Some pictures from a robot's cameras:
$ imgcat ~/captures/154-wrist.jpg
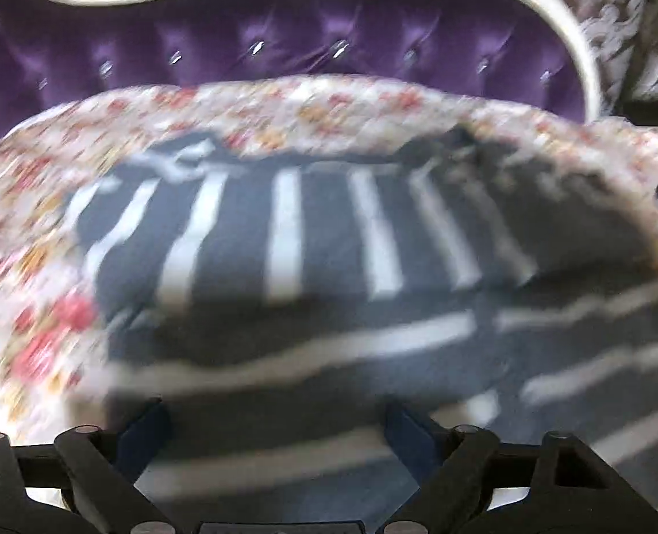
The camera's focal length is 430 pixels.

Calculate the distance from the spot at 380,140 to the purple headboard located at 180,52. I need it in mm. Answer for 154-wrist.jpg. 273
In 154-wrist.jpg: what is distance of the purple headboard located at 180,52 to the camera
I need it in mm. 437
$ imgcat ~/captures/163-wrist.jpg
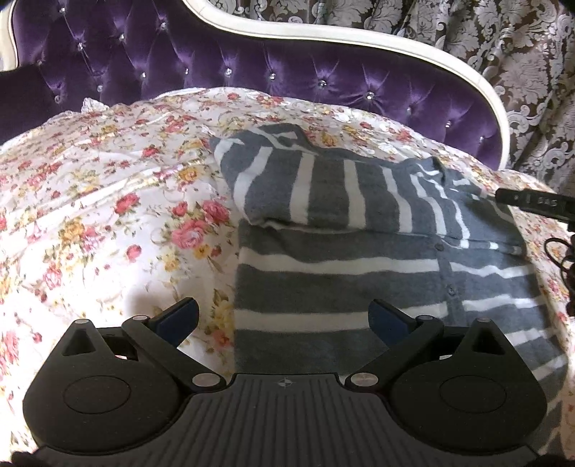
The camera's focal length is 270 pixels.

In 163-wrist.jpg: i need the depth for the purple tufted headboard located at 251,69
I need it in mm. 442
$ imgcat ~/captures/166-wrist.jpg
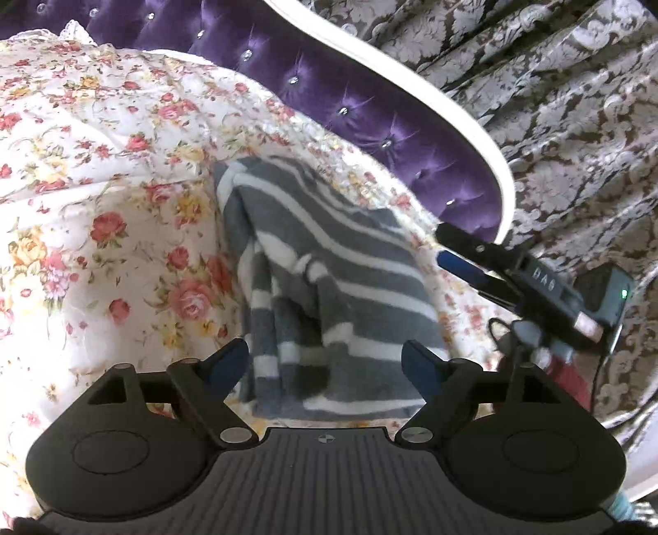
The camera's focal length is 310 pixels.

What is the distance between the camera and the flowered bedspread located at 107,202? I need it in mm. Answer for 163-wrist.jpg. 196
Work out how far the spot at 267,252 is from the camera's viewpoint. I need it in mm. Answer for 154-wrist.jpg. 183
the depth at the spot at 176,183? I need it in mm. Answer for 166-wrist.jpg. 199
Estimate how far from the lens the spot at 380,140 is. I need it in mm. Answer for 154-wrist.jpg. 348
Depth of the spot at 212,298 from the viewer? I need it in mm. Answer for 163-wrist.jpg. 155
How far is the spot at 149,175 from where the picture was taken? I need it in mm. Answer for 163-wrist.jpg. 223
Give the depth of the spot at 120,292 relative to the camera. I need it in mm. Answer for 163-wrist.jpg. 149
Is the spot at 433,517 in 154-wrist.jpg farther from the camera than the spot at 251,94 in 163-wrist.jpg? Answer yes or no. no
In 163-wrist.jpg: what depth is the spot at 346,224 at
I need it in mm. 189
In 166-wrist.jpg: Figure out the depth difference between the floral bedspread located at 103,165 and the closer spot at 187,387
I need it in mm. 94
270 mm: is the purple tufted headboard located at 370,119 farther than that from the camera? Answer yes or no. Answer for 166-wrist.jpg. yes
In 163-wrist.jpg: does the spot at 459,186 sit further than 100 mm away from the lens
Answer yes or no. yes
